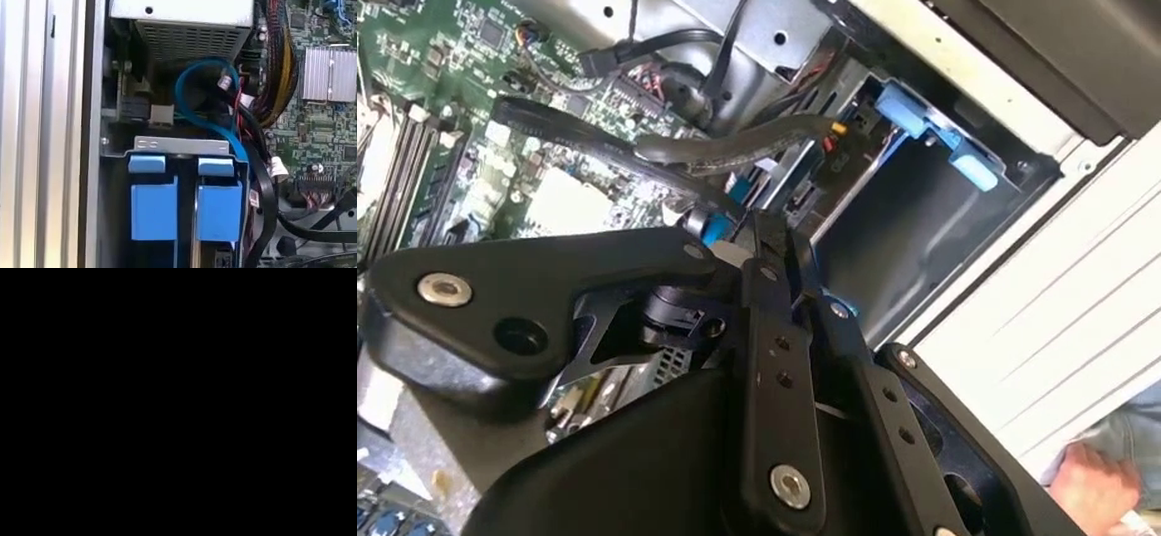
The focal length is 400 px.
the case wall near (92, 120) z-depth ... 7 inches.
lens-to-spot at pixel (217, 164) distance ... 7 inches.
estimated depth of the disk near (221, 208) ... 7 inches.
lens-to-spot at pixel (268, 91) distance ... 10 inches.
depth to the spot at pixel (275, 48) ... 10 inches.
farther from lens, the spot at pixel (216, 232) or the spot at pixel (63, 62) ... The spot at pixel (63, 62).
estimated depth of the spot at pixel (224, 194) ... 7 inches.
